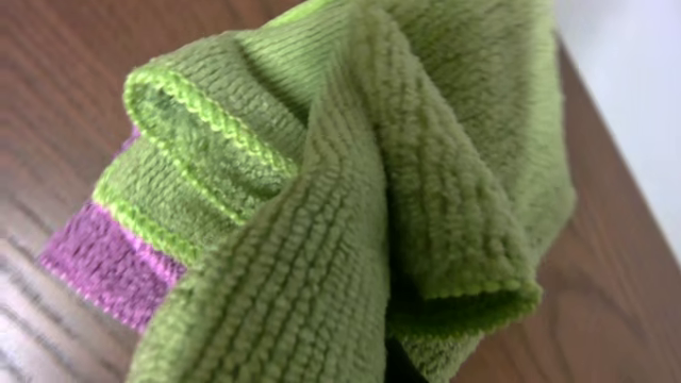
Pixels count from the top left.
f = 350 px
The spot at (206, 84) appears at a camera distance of 8.5 centimeters.
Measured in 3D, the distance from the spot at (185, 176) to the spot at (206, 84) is 2.5 centimeters.
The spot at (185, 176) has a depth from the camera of 9.2 centimeters.
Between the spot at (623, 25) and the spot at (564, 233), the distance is 12.7 centimeters.
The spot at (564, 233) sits 21.4 centimeters from the camera.
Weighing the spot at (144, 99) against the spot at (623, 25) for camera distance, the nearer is the spot at (144, 99).
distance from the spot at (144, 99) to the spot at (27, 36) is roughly 6.9 centimeters
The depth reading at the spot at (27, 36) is 11.7 centimeters.
